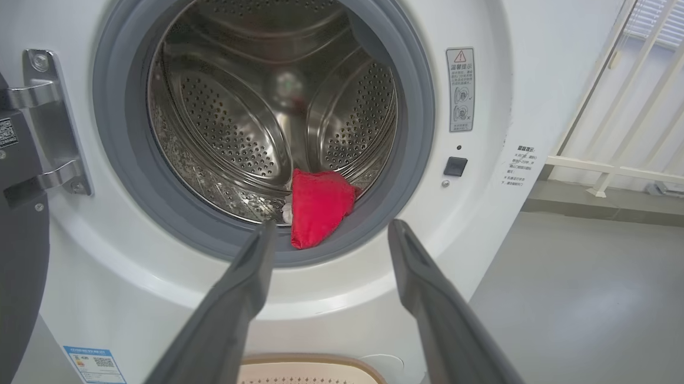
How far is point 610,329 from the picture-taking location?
0.79 meters

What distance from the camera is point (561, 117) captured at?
0.977ft

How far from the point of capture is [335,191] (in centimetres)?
41.0

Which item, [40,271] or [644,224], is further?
[644,224]

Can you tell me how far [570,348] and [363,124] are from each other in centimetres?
76.5

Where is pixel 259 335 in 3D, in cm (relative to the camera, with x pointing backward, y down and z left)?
(-40.5, 21.0, 12.1)

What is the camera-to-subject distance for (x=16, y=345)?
0.740 feet

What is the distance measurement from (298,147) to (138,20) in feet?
1.45

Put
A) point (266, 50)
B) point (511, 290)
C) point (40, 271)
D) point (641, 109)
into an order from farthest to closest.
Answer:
point (641, 109)
point (511, 290)
point (266, 50)
point (40, 271)

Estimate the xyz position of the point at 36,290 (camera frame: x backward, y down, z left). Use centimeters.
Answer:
(-24.4, 9.3, 28.7)

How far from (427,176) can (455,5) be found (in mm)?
165

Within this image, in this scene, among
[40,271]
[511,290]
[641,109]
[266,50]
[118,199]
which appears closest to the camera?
[40,271]

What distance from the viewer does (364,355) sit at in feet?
1.51

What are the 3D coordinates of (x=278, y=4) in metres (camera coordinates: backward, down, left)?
(-0.529, -0.345, 0.116)

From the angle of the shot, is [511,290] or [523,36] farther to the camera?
[511,290]

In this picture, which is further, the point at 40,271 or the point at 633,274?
the point at 633,274

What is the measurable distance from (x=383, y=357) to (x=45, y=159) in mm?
513

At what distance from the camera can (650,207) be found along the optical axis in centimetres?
147.0

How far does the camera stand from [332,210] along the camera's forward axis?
38.9 cm

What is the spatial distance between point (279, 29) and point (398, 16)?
1.216ft

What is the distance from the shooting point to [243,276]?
0.261 ft

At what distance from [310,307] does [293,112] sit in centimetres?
41.3

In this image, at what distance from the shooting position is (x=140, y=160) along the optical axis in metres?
0.29
